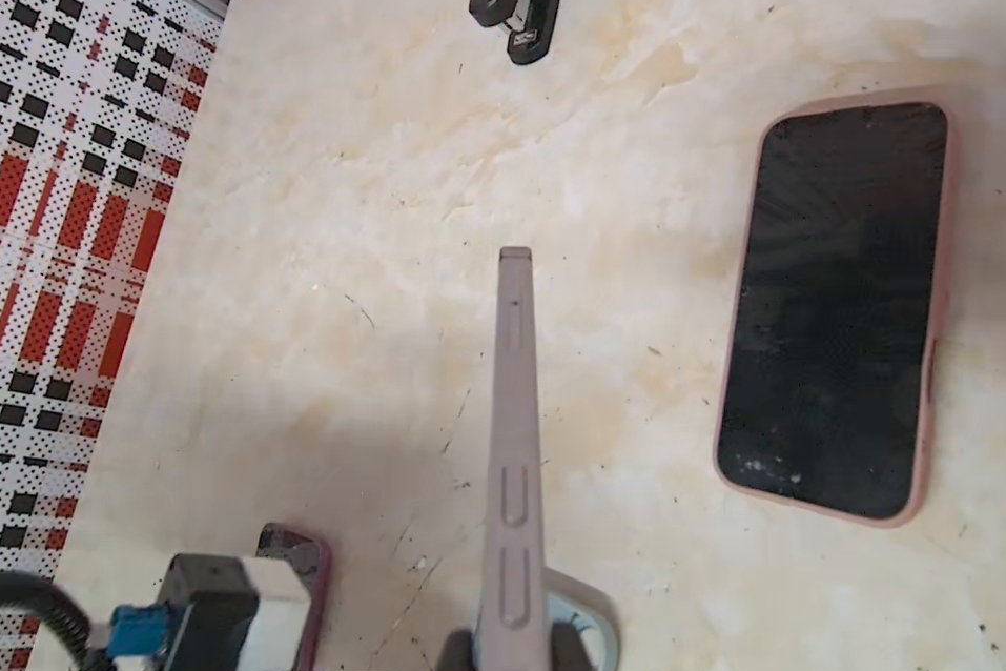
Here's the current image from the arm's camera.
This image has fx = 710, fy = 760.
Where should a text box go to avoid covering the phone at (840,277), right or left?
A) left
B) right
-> A
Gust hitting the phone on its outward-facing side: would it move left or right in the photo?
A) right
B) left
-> B
